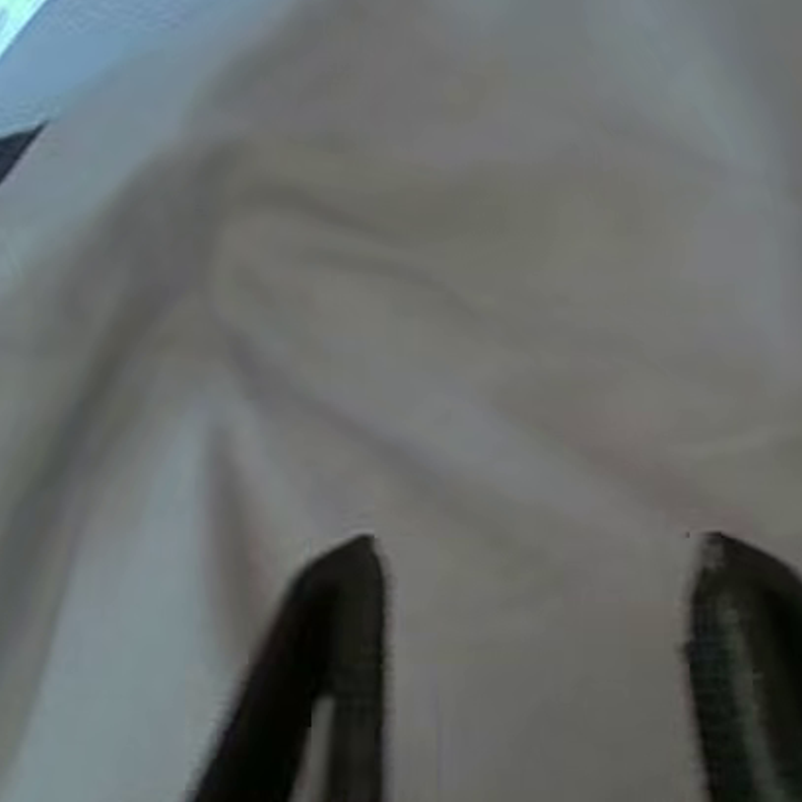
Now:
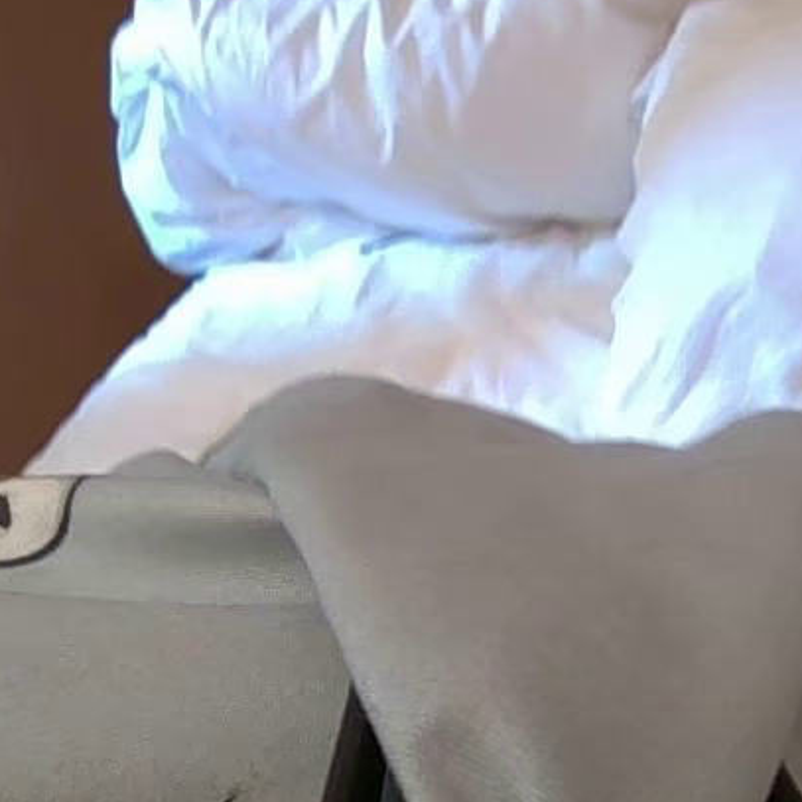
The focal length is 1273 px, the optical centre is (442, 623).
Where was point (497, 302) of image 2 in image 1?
out of view
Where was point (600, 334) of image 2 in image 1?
out of view
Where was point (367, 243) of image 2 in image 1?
out of view
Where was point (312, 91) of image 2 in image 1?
out of view
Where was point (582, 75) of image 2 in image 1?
out of view
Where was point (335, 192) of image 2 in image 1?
out of view
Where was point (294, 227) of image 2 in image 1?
out of view
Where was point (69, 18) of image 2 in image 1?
out of view
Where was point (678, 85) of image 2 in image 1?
out of view
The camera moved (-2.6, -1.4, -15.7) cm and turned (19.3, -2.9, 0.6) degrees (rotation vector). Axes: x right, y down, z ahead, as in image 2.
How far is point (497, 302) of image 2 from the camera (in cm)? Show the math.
In image 1: out of view, so can't triangulate
Depth ≈ 95.8 cm
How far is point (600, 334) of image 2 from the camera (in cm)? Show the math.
In image 1: out of view, so can't triangulate
Depth ≈ 87.3 cm
